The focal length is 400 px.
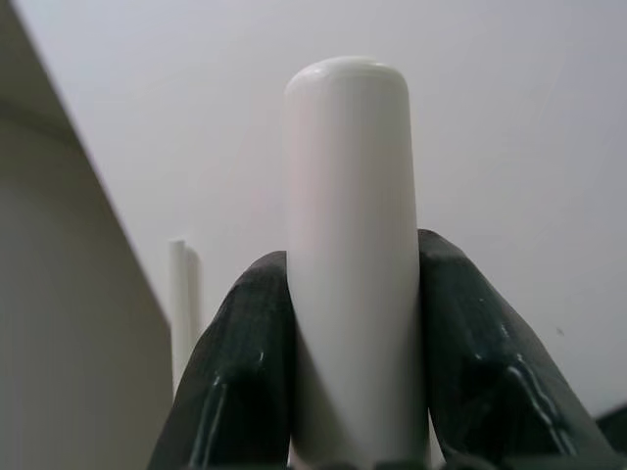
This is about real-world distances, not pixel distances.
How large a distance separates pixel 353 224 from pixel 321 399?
3.1 cm

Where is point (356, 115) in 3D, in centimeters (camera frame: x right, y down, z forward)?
(0.8, -2.1, 7.1)

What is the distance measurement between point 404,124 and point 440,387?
0.05 meters

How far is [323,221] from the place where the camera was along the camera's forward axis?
71mm

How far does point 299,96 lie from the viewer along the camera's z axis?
2.96 inches

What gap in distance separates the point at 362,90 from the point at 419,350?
48 mm

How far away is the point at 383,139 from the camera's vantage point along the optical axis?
71 mm

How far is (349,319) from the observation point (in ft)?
0.23

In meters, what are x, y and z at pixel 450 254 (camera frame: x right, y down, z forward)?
(0.025, 0.004, 0.072)

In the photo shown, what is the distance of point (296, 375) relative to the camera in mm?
71

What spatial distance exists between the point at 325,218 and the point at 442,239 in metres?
0.03

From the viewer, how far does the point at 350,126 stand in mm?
71

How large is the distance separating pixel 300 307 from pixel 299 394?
0.049ft

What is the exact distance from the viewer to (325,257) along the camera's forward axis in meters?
0.07

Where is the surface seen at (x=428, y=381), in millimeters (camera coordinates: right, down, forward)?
(20, 26, 69)

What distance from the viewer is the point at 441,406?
63 mm

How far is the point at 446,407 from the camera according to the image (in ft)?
0.20
